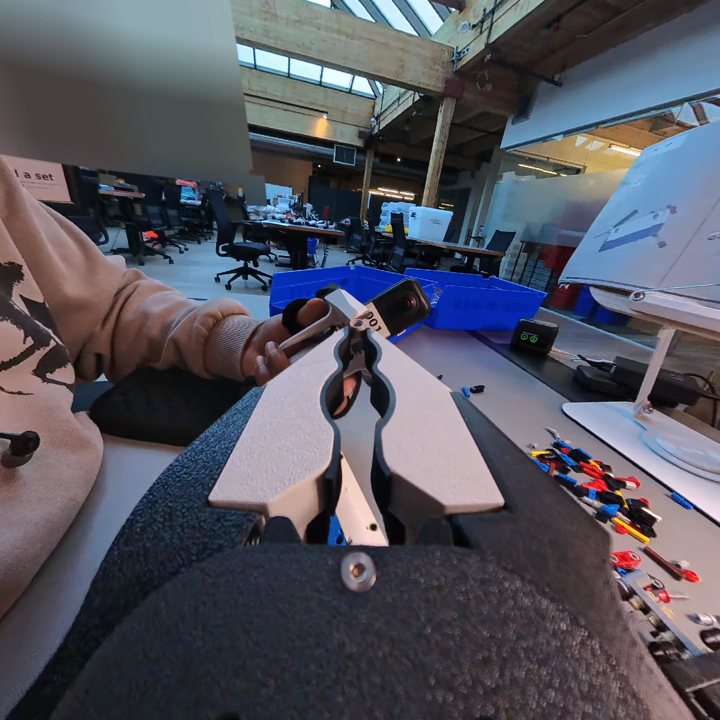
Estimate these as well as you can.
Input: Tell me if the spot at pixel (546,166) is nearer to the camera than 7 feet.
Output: no
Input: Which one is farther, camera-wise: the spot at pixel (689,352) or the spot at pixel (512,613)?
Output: the spot at pixel (689,352)
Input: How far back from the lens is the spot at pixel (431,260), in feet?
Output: 12.8 feet
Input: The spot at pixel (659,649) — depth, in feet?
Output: 0.4 feet
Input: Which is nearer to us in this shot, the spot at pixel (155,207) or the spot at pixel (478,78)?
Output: the spot at pixel (155,207)
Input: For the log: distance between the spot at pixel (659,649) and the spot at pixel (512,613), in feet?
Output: 0.5 feet
